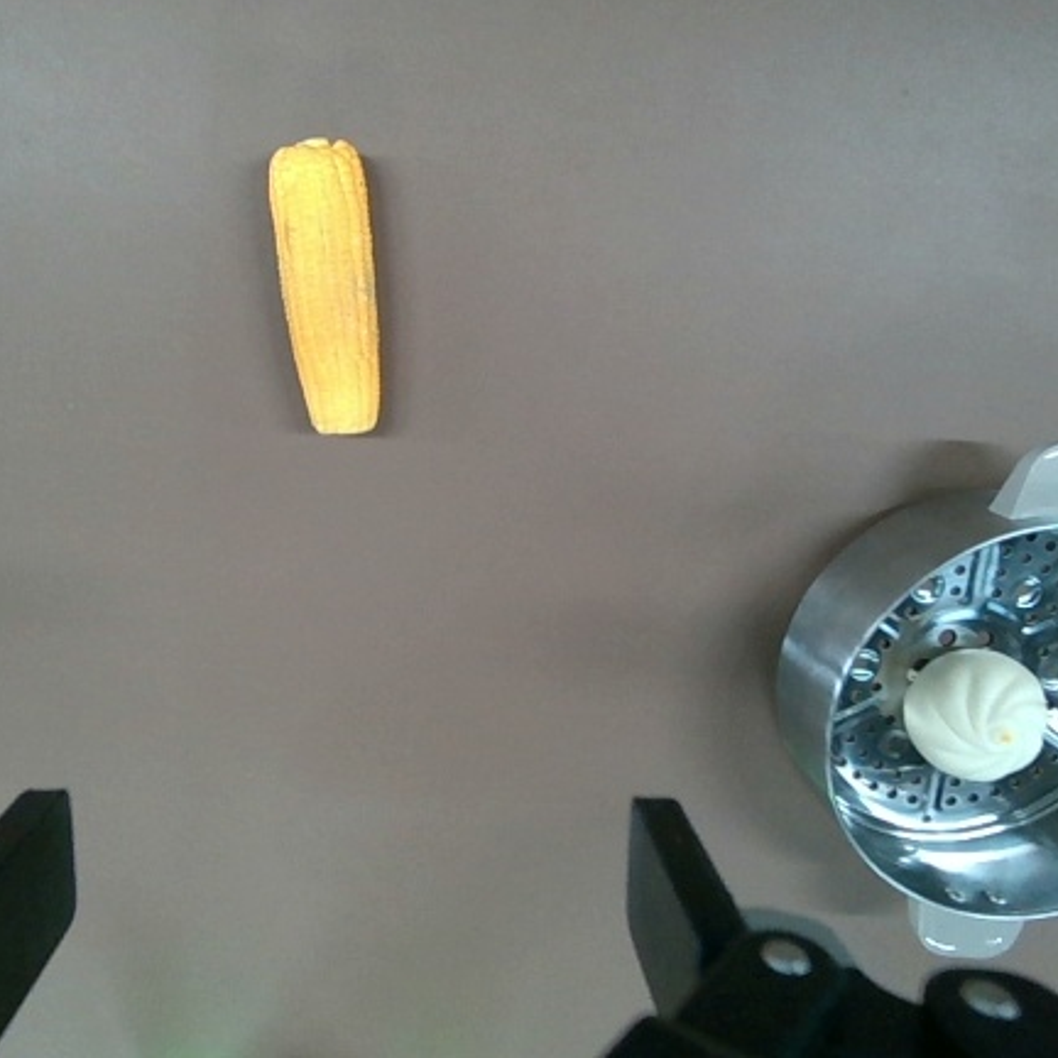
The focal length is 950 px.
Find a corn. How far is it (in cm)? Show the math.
Position in the image: (314, 175)
Edge pixels: (311, 139), (347, 431)
Size in the image = √((347 - 311)² + (431 - 139)²) = 294 px
True size ≈ 15.2 cm
Depth = focal length × true size / size in the image = 950 × 15.2 / 294 = 49.1 cm
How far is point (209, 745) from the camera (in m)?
0.599
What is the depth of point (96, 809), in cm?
61.0
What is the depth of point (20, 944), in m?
0.131
